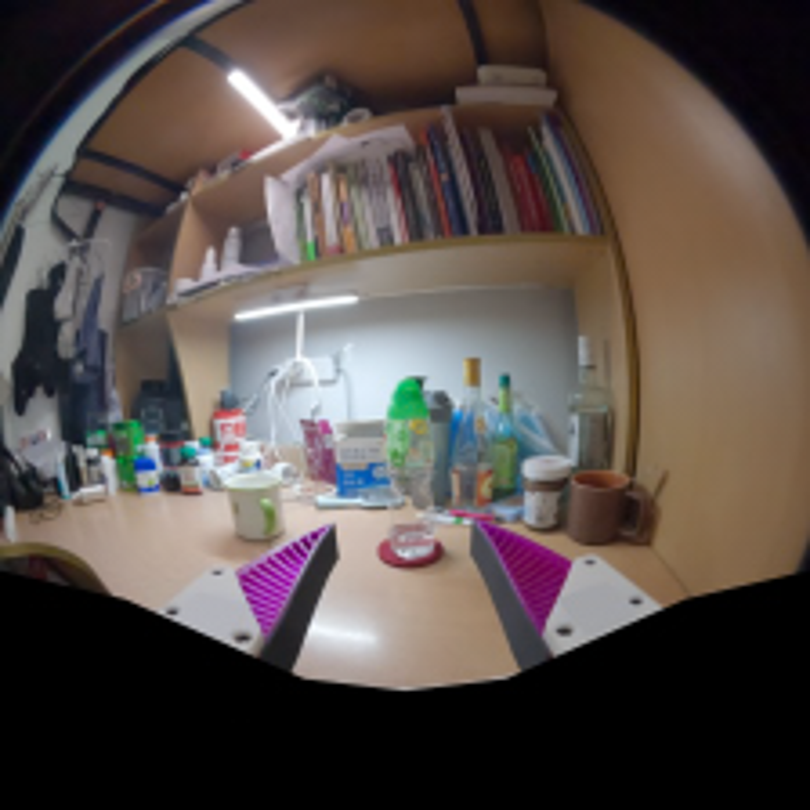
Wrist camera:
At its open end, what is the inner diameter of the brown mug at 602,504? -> 89 mm
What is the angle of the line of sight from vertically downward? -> 87 deg
